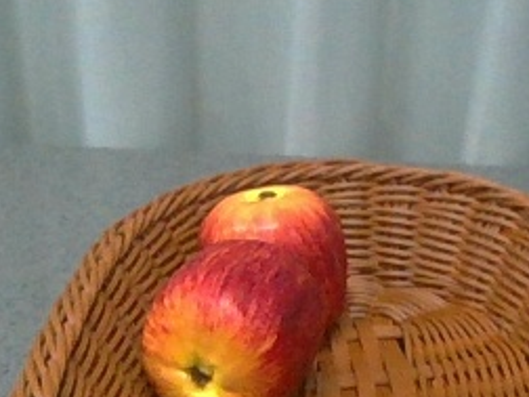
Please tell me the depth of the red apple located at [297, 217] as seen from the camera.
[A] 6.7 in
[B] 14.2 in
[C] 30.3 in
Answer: B
